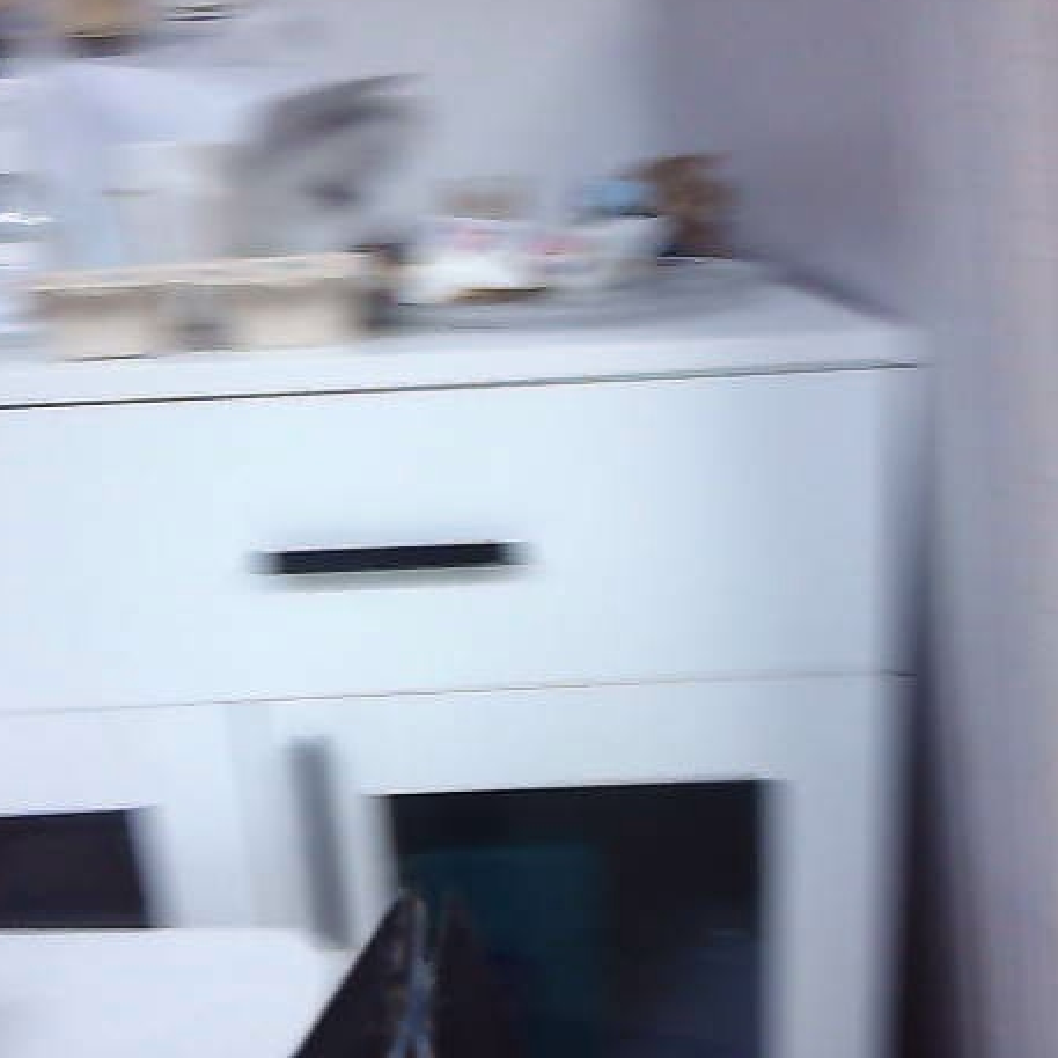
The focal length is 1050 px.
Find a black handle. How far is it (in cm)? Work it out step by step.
Pixel: (390, 559)
Edges: (258, 567), (524, 554)
Apparent size = √((524 − 258)² + (567 − 554)²) = 266 px
Actual size ≈ 15.9 cm
Depth = focal length × actual size / apparent size = 1050 × 15.9 / 266 = 62.8 cm
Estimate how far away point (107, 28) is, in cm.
112.8
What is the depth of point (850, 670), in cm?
65.5
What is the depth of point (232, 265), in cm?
61.2
